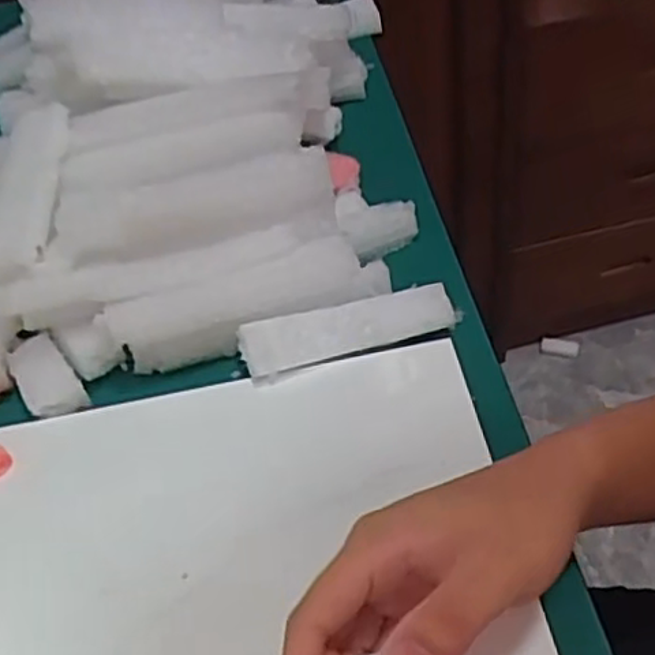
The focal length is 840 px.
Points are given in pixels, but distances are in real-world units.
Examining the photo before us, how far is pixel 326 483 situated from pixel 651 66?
0.820 meters

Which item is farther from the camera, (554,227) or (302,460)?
(554,227)

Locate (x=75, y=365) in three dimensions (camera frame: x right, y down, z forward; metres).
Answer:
(-0.136, 0.021, 0.472)

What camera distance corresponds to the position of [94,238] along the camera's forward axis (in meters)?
0.475

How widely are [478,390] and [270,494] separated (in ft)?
0.411

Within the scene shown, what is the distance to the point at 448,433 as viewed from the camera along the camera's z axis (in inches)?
16.92

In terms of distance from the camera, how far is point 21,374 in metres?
0.472

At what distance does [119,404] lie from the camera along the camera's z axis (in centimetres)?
46.1

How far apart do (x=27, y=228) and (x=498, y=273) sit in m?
0.858

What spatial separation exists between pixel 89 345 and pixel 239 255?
3.70 inches

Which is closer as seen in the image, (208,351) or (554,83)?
(208,351)

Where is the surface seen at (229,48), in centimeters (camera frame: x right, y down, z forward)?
(-5.7, -16.6, 52.6)

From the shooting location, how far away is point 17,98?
599 mm

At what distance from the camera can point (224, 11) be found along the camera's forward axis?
22.00 inches

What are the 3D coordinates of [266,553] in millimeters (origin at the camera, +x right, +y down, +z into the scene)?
(-28, 105, 387)

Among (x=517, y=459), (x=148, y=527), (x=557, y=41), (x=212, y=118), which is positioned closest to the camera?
(x=517, y=459)

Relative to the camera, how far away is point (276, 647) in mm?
356

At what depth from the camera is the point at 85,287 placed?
0.465 m

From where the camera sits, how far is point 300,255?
0.471 metres

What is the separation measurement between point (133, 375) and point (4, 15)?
0.452 metres

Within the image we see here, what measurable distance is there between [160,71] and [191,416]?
20.9 centimetres

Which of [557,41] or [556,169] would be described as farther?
[556,169]

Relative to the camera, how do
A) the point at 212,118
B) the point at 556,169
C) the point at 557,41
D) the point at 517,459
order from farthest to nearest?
1. the point at 556,169
2. the point at 557,41
3. the point at 212,118
4. the point at 517,459
